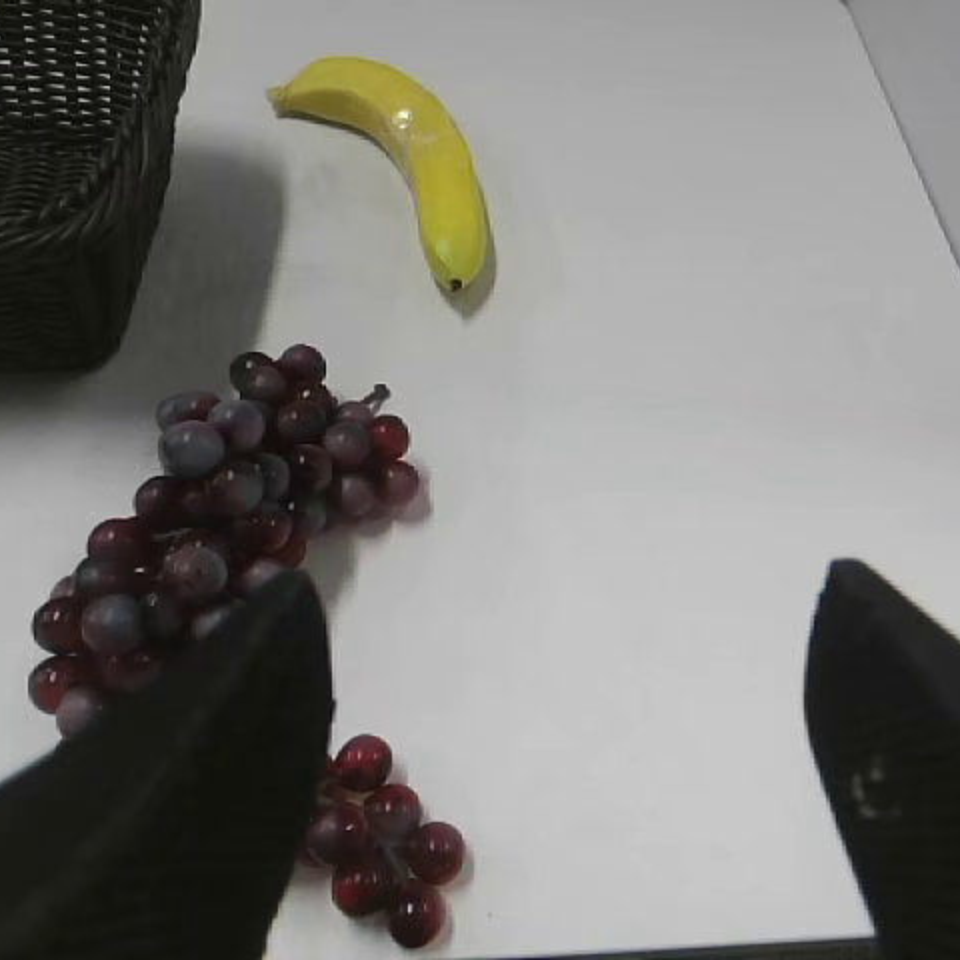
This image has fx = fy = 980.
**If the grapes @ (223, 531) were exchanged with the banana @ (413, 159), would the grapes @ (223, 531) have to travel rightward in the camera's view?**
yes

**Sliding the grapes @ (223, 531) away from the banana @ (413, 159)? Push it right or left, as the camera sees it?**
left

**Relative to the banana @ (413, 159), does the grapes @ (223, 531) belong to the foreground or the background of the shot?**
the foreground

